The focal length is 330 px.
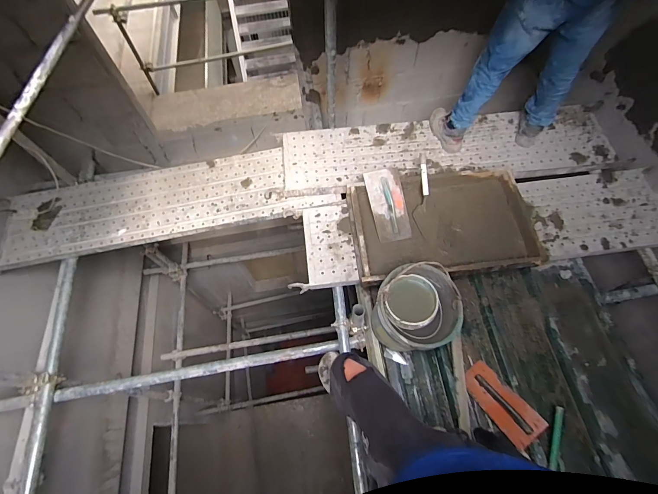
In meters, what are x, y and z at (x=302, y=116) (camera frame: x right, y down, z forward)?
(-0.188, -0.919, 2.336)

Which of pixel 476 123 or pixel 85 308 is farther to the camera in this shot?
pixel 85 308

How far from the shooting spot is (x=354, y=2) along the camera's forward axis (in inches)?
66.42

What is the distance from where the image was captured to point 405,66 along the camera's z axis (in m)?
2.115

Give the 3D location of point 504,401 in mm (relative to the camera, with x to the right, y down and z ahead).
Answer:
(713, 627, 1341)

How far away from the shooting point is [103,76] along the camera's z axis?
6.202ft

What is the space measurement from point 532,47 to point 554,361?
131.4cm

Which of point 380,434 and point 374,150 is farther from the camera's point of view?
point 374,150

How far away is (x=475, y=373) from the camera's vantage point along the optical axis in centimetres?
143.2

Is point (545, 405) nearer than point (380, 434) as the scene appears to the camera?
No

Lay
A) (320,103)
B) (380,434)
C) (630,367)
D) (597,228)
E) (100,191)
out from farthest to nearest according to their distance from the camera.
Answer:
1. (320,103)
2. (100,191)
3. (597,228)
4. (630,367)
5. (380,434)

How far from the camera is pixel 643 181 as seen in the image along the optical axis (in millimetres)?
1679

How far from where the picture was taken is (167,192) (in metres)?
1.774

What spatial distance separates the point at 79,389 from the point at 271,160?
4.652 ft

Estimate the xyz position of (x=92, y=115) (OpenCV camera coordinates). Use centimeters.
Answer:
(-145.3, -81.0, 203.2)

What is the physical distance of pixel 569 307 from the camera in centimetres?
154.2

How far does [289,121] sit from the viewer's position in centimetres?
236.2

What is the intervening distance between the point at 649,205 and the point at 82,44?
3003 millimetres

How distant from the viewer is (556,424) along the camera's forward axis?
130.6 cm

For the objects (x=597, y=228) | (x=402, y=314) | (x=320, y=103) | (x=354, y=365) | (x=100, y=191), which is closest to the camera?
(x=354, y=365)

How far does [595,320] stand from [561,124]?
3.541 ft

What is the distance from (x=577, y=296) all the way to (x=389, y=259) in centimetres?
91.4

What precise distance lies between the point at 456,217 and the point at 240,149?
64.48 inches
